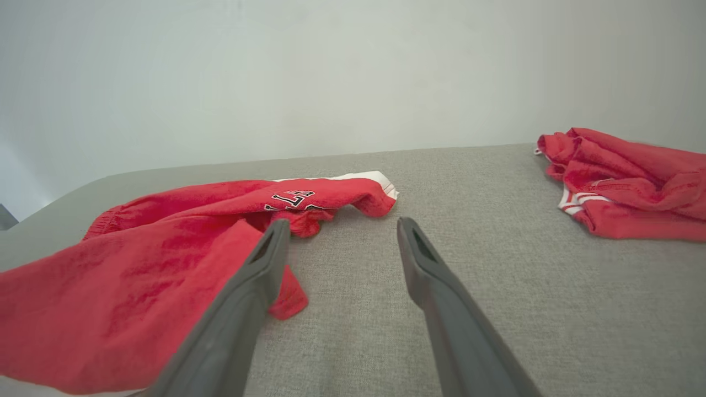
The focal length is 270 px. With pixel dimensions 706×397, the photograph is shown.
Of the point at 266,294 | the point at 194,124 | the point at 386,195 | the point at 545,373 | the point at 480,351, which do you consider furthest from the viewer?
the point at 194,124

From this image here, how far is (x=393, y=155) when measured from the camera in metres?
0.42

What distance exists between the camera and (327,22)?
0.48 meters

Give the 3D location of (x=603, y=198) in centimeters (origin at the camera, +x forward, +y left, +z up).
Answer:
(22.6, -21.6, 1.8)

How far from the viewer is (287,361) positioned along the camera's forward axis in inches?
6.73

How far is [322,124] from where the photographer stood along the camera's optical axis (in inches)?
23.25

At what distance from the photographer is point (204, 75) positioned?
1.877 ft

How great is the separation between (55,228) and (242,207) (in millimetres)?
344

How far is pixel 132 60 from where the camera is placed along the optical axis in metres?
0.58

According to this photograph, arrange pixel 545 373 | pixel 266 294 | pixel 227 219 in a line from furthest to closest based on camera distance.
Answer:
pixel 227 219
pixel 545 373
pixel 266 294

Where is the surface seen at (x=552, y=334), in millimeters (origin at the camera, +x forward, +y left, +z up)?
(161, -122, -71)

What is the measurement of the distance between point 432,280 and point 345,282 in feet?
0.45

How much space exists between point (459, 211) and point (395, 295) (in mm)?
118

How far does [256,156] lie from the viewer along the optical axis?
66.0cm

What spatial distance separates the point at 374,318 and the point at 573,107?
0.57 m

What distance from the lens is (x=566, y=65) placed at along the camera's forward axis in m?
0.46

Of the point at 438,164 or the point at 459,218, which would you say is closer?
the point at 459,218

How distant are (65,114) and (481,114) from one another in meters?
1.03

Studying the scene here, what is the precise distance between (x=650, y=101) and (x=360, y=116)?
536mm

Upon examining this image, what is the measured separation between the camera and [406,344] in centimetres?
16.9

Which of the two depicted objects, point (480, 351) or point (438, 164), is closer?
point (480, 351)

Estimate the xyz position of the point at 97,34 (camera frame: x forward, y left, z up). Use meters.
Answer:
(0.555, 0.557, 0.404)

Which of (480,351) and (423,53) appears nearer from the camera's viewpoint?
(480,351)
